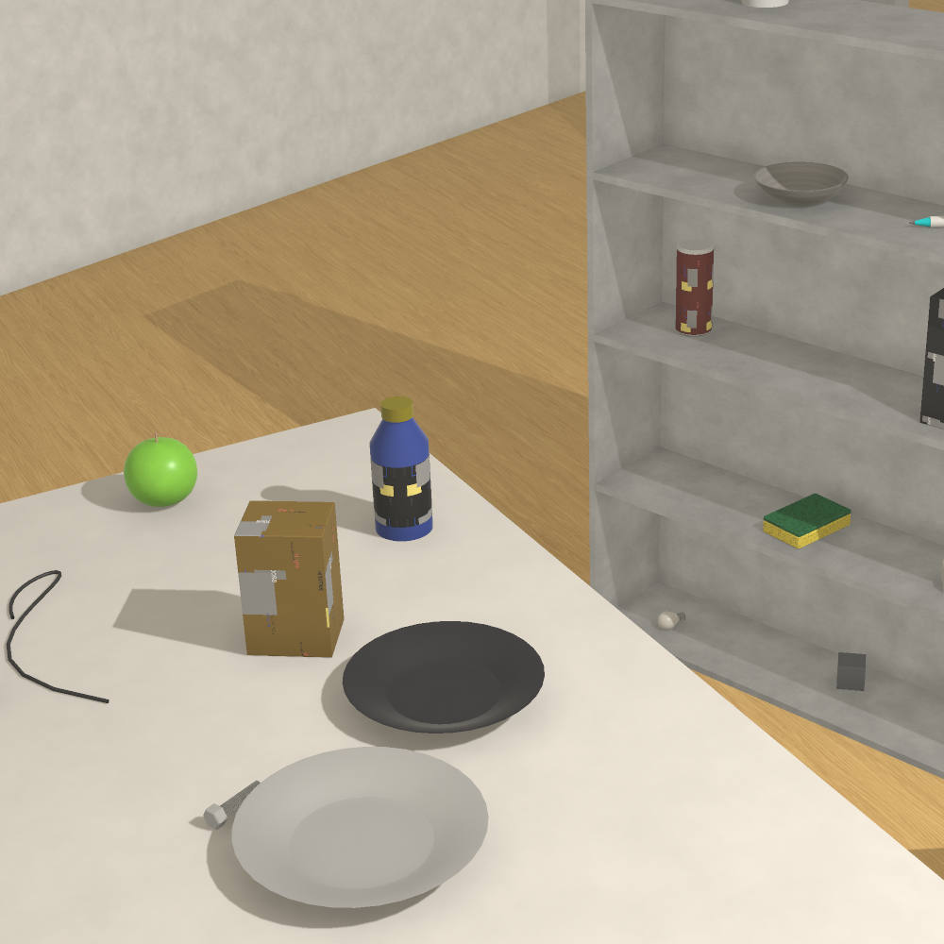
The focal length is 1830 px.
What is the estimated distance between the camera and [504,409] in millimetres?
3674

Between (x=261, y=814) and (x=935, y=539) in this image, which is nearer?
(x=261, y=814)

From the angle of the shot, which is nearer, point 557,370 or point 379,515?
point 379,515

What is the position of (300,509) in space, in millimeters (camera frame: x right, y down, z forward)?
(-146, 32, 1562)

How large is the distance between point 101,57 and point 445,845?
133.31 inches

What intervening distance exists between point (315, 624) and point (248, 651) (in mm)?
68

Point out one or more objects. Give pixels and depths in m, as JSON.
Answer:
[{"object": "plate", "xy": [443, 677], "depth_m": 1.532}]

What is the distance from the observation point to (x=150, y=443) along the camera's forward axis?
180.8 centimetres

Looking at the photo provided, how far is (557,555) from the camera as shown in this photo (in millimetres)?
3143

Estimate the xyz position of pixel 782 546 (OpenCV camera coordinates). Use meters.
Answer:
(0.443, 0.106, 2.622)

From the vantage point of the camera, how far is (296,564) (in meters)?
1.532

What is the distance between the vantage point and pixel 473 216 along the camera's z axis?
471.5 cm

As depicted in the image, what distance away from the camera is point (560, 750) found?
4.725 feet

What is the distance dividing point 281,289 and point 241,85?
27.43 inches

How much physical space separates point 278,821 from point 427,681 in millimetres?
216

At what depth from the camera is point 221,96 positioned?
4658 mm

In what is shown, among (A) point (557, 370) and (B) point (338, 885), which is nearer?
(B) point (338, 885)

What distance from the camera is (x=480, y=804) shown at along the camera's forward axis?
4.426 ft
